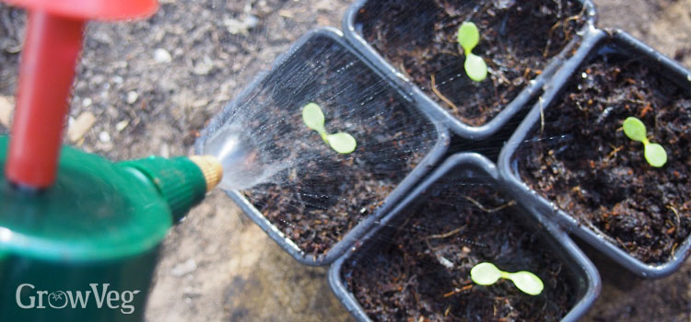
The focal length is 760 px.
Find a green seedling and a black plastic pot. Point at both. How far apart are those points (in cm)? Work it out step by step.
Green seedling: at (517, 278), depth ≈ 31.9 cm
Black plastic pot: at (304, 91), depth ≈ 34.9 cm
Gap in the image plane ≈ 12.2 cm
Depth gap = 34.9 − 31.9 = 3.0 cm
Distance = √(gap in the image plane² + depth gap²) = √(12.2² + 3.0²) = 12.6 cm
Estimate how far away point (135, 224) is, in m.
0.207
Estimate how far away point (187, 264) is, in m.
0.404
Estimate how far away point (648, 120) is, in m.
0.335
